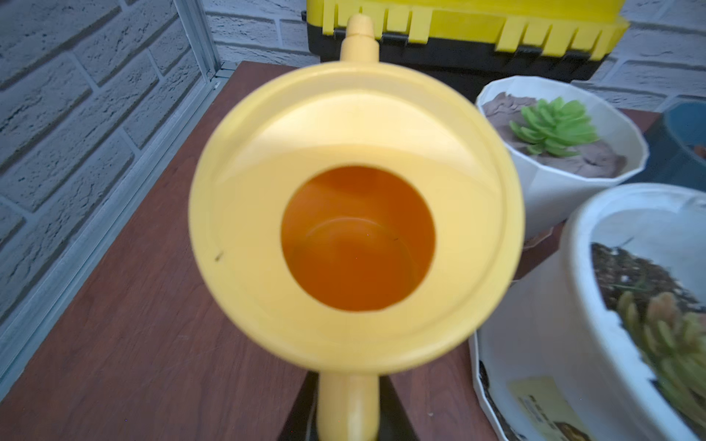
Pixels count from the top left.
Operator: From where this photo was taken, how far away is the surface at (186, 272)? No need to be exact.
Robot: 0.26 m.
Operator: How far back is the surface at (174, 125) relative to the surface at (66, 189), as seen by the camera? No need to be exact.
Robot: 0.14 m.
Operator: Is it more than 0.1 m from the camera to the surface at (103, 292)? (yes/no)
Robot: Yes.
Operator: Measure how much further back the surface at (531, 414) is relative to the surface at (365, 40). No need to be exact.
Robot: 0.08 m.
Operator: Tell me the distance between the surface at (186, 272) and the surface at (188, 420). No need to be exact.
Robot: 0.13 m.
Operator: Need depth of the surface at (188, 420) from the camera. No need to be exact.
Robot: 0.20 m.
